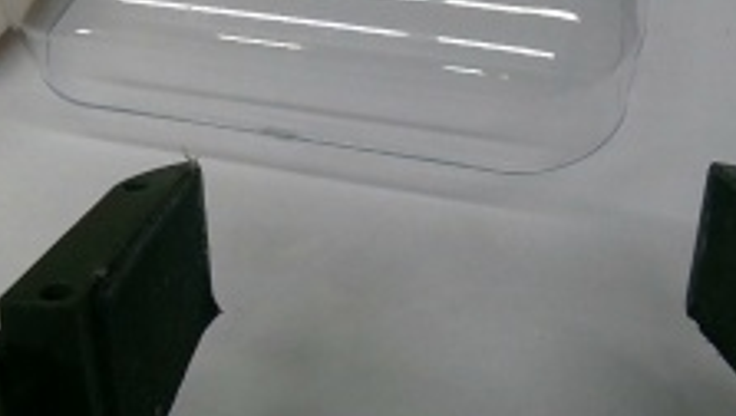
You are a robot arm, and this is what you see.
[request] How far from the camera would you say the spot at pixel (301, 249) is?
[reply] ~13.0 centimeters
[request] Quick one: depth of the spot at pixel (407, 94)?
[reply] ~14.7 centimeters
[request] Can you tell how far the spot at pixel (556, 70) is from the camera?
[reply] ~14.7 centimeters
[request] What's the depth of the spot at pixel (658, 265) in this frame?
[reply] ~12.2 centimeters
